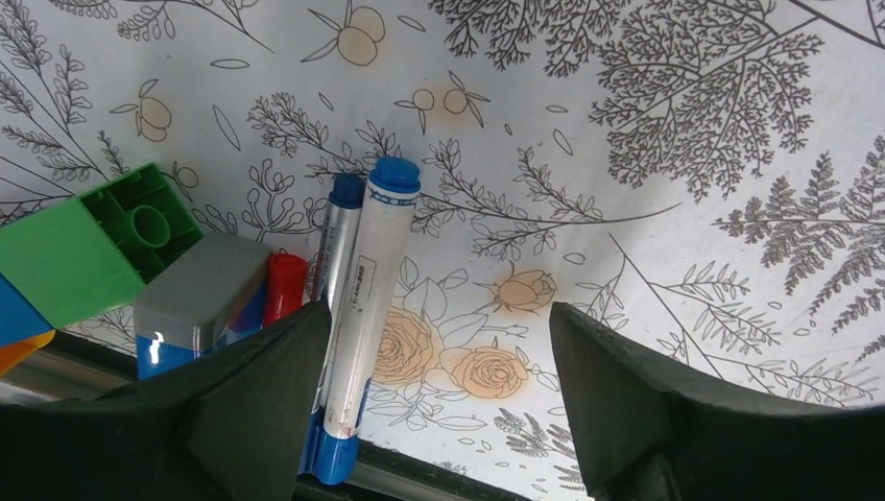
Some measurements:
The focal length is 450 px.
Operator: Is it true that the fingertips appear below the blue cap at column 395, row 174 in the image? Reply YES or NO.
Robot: YES.
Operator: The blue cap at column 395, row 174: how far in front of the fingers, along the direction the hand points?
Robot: Approximately 1.6 cm.
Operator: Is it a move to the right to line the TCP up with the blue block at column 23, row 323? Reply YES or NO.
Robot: NO
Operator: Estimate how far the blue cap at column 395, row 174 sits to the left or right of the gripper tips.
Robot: Should be 1.2 cm to the left.
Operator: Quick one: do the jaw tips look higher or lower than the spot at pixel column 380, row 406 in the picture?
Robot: The jaw tips are higher in the picture.
